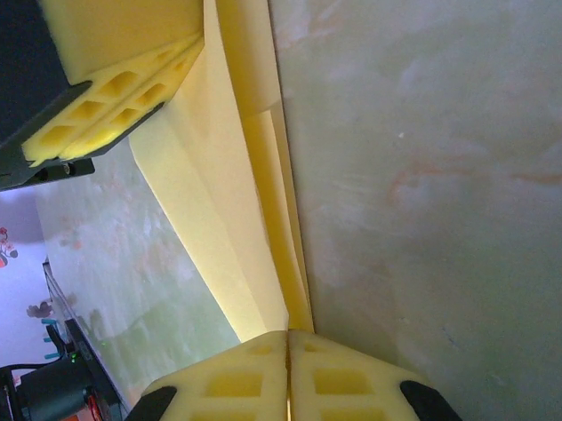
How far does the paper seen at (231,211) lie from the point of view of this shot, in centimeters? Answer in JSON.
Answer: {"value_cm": 10}
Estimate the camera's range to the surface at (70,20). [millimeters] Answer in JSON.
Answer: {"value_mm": 67}
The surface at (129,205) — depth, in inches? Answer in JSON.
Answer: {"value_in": 7}
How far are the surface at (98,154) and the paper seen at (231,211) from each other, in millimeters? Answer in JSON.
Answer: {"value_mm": 58}
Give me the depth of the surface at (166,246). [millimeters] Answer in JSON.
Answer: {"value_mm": 157}
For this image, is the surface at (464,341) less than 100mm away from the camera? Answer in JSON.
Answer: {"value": true}
